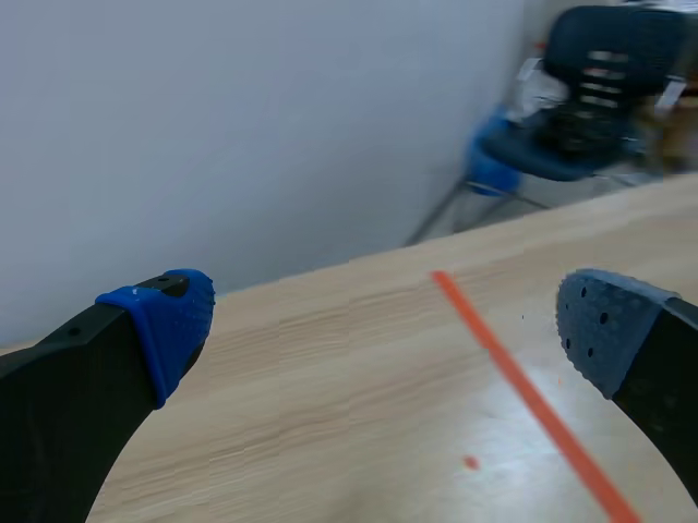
### For this image, determine the depth of point (x=562, y=187). [m] Format: JSON
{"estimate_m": 1.80}

### For this image, determine the depth of point (x=401, y=36). [m] Format: JSON
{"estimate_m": 1.17}

### For this image, determine the depth of point (x=176, y=67). [m] Format: JSON
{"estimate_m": 0.74}

### For this image, determine the depth of point (x=462, y=77). [m] Format: JSON
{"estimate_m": 1.55}

### For this image, determine the depth of point (x=681, y=117). [m] Format: JSON
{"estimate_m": 1.90}

### For this image, determine the depth of point (x=422, y=26). [m] Format: JSON
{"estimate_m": 1.23}

### Can you tell how far point (x=414, y=109) is from the camera (m)? Format: JSON
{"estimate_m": 1.38}

